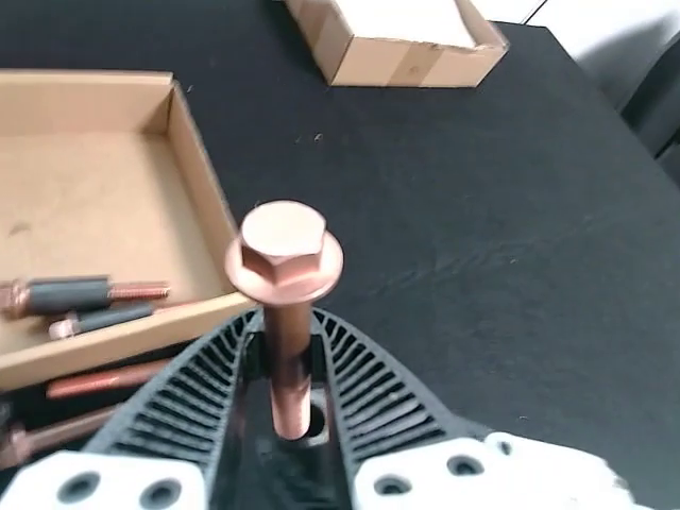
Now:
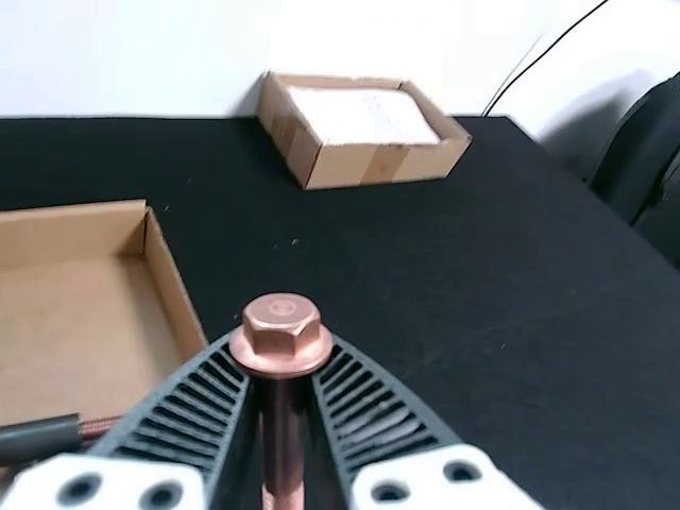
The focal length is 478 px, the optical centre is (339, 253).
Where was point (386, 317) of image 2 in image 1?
[402, 221]
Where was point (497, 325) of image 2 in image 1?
[510, 240]
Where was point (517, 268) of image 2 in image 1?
[537, 187]
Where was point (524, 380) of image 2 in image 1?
[528, 294]
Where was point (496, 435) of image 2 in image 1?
[496, 339]
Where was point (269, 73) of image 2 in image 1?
out of view
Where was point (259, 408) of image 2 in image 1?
on the gripper
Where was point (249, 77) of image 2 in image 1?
out of view
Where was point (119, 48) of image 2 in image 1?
out of view
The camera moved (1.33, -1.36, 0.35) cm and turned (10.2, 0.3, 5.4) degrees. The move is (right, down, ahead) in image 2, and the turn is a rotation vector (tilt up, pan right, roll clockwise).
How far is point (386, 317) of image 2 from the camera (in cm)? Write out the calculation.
Same point in image 1: (402, 221)
Lens distortion: small
Corrected for the turn = (402, 221) rotated by (-10.2, -0.3, -5.4) degrees = (400, 301)
Disparity in y = 301 - 317 = -16 px
Pixels from centre = 301 - 253 = 48 px
Depth = (focal length · move down - pixels from centre · move ahead) / disparity = (478 · (-1.36) - 48 · 0.35) / (-16) = (-650.08 - 16.8) / (-16) = -666.88 / (-16) = 41.7 cm
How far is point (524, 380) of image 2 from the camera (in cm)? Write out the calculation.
Same point in image 1: (528, 294)
Lens distortion: small
Corrected for the turn = (528, 294) rotated by (-10.2, -0.3, -5.4) degrees = (538, 363)
Disparity in y = 363 - 380 = -17 px
Pixels from centre = 363 - 253 = 110 px
Depth = (focal length · move down - pixels from centre · move ahead) / disparity = (478 · (-1.36) - 110 · 0.35) / (-17) = (-650.08 - 38.5) / (-17) = -688.58 / (-17) = 40.5 cm
